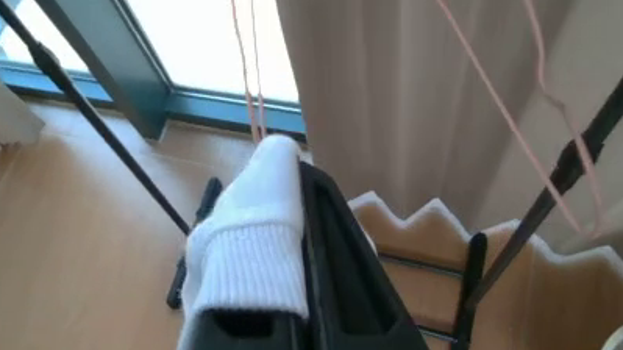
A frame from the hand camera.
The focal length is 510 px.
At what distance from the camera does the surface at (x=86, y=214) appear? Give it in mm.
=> It's roughly 1584mm from the lens.
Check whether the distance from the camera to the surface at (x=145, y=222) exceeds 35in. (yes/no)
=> Yes
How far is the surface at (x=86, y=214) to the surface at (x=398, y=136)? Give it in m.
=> I'd say 1.08m.
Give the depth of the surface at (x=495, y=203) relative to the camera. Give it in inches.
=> It's about 48in away.
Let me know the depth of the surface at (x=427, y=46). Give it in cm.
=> 81cm, roughly.
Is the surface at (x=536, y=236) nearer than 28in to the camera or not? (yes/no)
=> No
